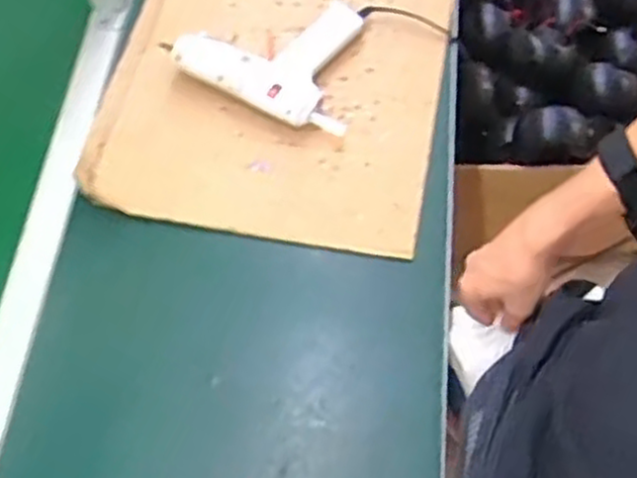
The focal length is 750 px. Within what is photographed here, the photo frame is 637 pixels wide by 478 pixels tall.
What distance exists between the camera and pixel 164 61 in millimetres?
860

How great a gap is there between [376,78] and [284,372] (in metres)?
0.349

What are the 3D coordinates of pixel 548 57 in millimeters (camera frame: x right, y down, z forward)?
(411, -323, 1320)

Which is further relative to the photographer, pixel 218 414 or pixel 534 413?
pixel 218 414

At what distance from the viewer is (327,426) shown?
2.249ft

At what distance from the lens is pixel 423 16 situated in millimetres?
883

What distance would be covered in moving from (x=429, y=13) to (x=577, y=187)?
1.378ft

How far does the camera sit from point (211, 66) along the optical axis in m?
0.817

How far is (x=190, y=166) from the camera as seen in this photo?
796mm

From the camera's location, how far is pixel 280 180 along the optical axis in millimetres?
793

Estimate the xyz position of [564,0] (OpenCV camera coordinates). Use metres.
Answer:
(0.465, -0.452, 1.397)

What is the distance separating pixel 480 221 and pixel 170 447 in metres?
0.758

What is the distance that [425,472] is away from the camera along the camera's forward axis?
66.9 cm

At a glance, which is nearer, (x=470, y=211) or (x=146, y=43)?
(x=146, y=43)

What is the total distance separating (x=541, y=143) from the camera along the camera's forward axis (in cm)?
125.5

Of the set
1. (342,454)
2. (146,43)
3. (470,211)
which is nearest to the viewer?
(342,454)

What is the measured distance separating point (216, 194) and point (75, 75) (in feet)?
0.827

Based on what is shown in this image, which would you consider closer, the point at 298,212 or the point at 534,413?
the point at 534,413

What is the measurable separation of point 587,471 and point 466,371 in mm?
306

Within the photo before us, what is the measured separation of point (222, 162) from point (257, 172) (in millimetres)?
40

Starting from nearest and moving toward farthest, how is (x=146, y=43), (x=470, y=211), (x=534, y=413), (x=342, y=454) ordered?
(x=534, y=413), (x=342, y=454), (x=146, y=43), (x=470, y=211)

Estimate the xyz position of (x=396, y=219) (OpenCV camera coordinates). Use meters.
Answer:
(0.079, -0.020, 0.760)

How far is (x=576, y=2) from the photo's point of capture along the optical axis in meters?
1.377
